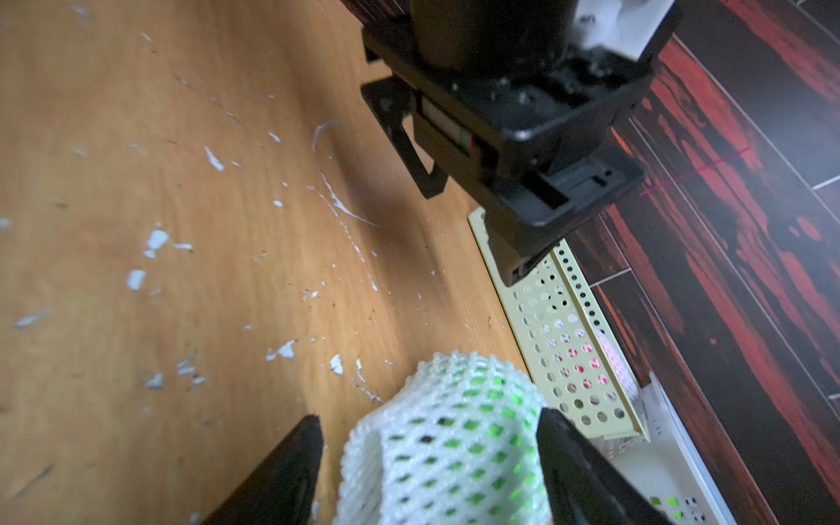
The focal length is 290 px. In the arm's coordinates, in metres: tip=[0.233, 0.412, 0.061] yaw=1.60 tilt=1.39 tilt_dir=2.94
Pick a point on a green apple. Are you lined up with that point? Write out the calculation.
Green apple: at (473, 450)
Going straight down, the gripper lands at: (401, 435)
Gap right in the picture ≈ 0.019 m
Gap up in the picture ≈ -0.003 m
Picture right, in the arm's axes = (cos(yaw), sin(yaw)) = (cos(1.60), sin(1.60)) = (-0.029, 1.000)
Picture up, in the arm's axes = (-sin(yaw), cos(yaw)) = (-1.000, -0.029)
Move = gap right * picture right + gap up * picture up = 0.019 * (-0.029, 1.000) + (-0.003) * (-1.000, -0.029) = (0.002, 0.019) m
Goal = tip + move = (0.233, 0.412) + (0.002, 0.019) = (0.235, 0.431) m
Distance to move = sqrt(0.002^2 + 0.019^2) = 0.019 m
Lined up (within 0.02 m)? 0.019 < 0.02, so yes
